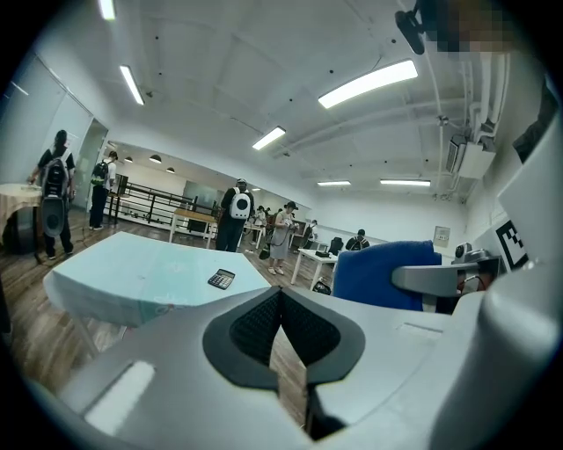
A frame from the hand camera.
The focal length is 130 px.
Is the gap between the camera and the calculator located at (x=220, y=278) smaller than 0.5 metres? True or false?
Answer: false
Tell me: the surface at (x=322, y=247) or the surface at (x=282, y=276), which is nearer the camera? Tell me briefly.
Answer: the surface at (x=282, y=276)
The surface at (x=367, y=142): more than 1 metre from the lens or not? True or false?
Answer: true
Estimate depth: the surface at (x=293, y=143). Give it in metres. Tell me briefly.
Answer: 3.53 metres from the camera.
i need the depth for the surface at (x=310, y=169)
Give it in metres. Tell me briefly.
Answer: Around 4.76 metres.
